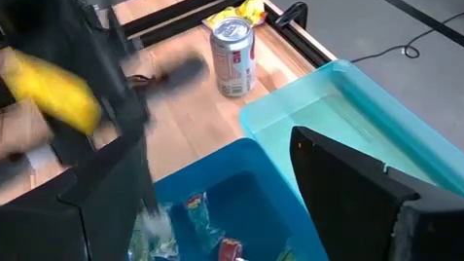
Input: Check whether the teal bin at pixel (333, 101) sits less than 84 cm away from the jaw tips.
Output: yes
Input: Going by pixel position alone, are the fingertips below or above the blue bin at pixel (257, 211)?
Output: above
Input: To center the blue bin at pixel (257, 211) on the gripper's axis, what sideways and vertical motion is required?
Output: right 7.1 cm, down 23.5 cm
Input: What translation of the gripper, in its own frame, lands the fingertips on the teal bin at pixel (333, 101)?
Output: right 20.7 cm, down 14.0 cm, forward 35.5 cm
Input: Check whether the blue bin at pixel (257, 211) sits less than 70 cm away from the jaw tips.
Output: yes
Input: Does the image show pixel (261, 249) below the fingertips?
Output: yes
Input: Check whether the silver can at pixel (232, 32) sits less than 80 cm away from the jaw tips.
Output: yes
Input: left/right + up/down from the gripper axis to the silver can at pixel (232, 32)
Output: right 4.6 cm, down 3.2 cm
